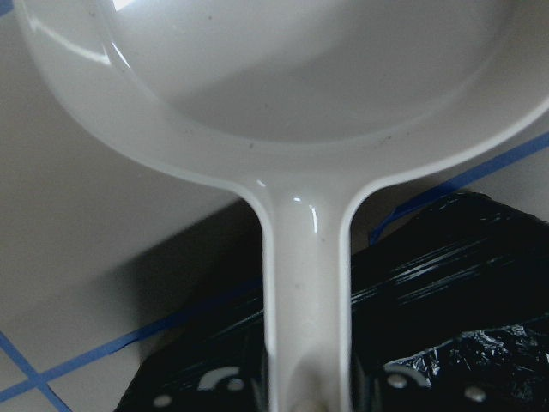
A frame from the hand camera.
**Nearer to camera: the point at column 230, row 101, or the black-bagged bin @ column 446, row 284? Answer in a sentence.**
Comparing the point at column 230, row 101 with the black-bagged bin @ column 446, row 284, the nearer to the camera is the point at column 230, row 101.

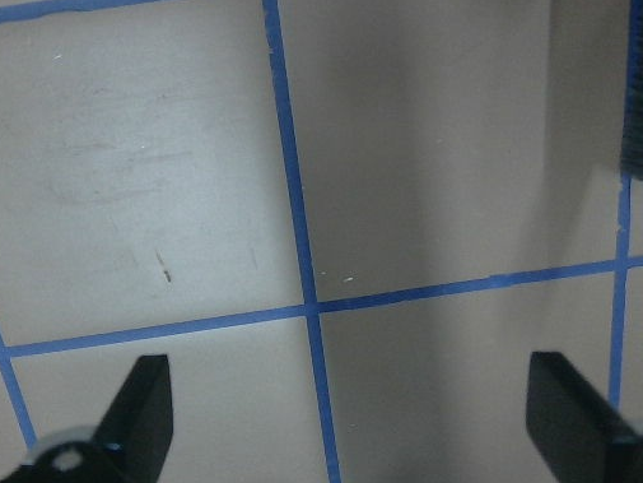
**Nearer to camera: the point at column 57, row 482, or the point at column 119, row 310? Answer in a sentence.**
Comparing the point at column 57, row 482 with the point at column 119, row 310, the nearer to the camera is the point at column 57, row 482.

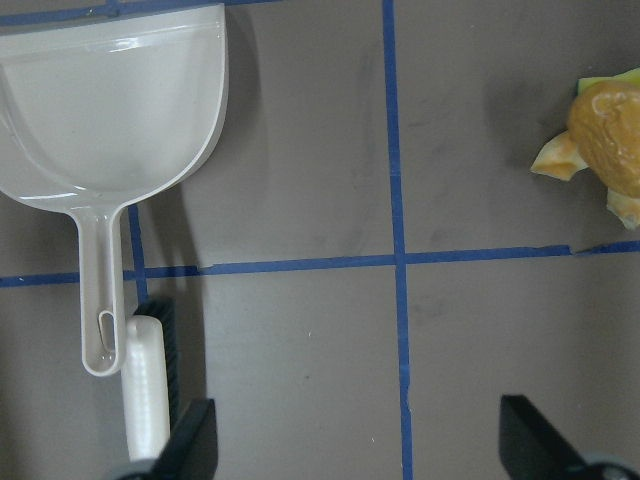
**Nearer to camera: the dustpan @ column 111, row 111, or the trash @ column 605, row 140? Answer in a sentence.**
Comparing the dustpan @ column 111, row 111 with the trash @ column 605, row 140, the nearer to the camera is the trash.

